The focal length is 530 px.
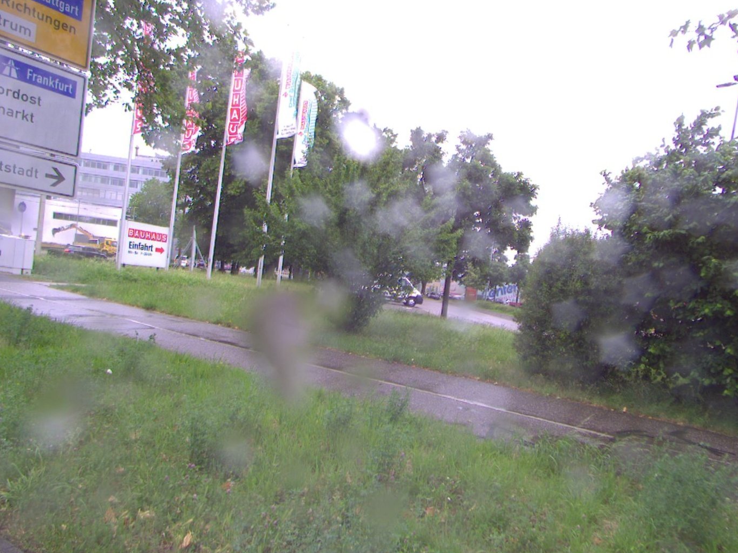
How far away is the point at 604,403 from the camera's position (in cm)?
834

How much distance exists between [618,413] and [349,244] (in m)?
7.41

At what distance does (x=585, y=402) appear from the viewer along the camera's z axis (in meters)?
8.53

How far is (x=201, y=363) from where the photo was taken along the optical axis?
755cm

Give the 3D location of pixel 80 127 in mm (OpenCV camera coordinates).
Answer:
(-4055, -2009, 7815)

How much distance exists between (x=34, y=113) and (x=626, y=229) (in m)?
8.87

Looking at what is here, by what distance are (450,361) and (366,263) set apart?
360 cm

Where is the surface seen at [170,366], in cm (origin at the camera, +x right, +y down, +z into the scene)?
(-262, 115, 712)

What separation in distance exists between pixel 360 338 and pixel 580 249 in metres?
5.53

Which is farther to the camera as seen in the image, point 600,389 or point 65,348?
point 600,389

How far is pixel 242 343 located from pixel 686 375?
8318mm

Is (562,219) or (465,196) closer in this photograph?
(562,219)

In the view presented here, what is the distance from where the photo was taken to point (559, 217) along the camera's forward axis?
10.3 meters

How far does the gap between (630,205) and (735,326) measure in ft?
7.82

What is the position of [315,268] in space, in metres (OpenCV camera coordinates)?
(-1.28, -0.18, 13.17)

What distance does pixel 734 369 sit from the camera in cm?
760

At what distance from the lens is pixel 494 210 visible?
61.7ft

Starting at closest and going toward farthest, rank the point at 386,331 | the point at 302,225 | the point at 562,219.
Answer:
1. the point at 562,219
2. the point at 302,225
3. the point at 386,331

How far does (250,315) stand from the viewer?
14534 mm

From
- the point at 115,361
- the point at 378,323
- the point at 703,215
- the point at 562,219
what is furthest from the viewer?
the point at 378,323

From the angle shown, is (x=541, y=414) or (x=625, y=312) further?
(x=625, y=312)

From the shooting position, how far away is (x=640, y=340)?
9.79m

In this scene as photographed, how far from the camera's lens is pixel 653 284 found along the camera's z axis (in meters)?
8.73
